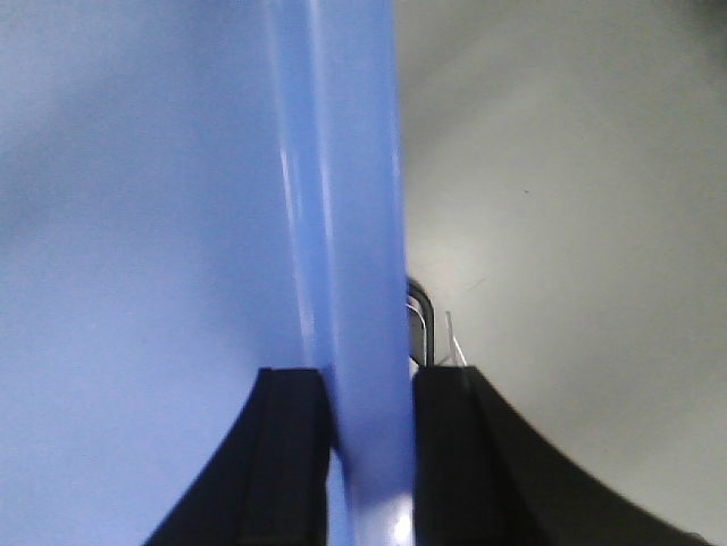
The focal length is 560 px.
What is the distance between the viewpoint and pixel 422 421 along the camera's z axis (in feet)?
0.315

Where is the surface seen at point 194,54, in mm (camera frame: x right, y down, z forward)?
(-42, -50, 142)

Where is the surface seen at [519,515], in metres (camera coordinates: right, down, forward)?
(0.020, 0.033, 0.071)

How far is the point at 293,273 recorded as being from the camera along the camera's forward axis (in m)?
0.156

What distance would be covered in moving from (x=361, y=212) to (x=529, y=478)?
0.051m

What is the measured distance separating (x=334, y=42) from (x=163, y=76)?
0.207ft

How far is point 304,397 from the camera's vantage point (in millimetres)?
97

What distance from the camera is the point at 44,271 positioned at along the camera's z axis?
149mm

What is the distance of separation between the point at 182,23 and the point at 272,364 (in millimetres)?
93

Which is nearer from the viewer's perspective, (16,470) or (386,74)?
(386,74)

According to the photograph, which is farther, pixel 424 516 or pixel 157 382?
pixel 157 382

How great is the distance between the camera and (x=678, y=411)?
3.138ft

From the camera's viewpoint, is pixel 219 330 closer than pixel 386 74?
No

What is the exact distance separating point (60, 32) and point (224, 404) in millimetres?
107

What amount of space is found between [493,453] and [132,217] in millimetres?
105

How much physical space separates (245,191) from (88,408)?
7.6cm

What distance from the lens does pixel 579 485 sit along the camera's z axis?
75mm

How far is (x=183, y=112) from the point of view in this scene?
140 mm

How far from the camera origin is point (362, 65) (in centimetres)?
9.6

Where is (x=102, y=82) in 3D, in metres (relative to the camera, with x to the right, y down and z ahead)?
(-0.066, -0.043, 0.143)

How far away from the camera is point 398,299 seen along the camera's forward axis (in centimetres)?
10.7
